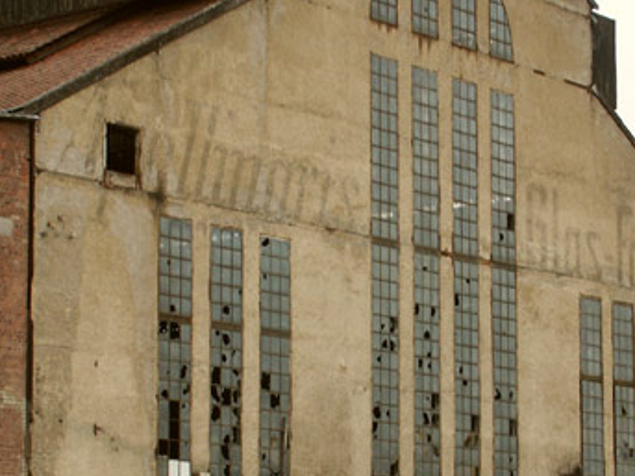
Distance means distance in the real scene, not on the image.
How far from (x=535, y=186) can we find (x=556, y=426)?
5323mm

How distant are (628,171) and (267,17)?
438 inches

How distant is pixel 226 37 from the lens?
118ft

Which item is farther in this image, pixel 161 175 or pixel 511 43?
pixel 511 43

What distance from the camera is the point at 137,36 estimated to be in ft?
118

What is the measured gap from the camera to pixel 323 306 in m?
36.7

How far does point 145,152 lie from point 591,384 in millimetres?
12930

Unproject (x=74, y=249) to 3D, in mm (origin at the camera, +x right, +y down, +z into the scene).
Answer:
(-4161, 193, 32485)

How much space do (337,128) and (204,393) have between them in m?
6.58

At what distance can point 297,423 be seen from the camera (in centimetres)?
3580

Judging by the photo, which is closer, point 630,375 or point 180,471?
point 180,471

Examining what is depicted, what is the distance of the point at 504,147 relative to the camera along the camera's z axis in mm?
41129

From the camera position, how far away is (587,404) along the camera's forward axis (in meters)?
41.6

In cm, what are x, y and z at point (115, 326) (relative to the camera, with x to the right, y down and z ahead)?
(-352, 155, 3296)

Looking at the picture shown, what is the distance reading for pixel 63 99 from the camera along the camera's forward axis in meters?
32.7

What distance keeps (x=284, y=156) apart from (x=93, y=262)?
540cm

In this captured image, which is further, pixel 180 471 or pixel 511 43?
pixel 511 43

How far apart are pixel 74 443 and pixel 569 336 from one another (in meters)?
13.6

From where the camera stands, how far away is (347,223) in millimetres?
37525

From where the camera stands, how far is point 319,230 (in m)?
36.9

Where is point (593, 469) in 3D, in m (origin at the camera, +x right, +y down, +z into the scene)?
(6.09, 5.10, 41.36)
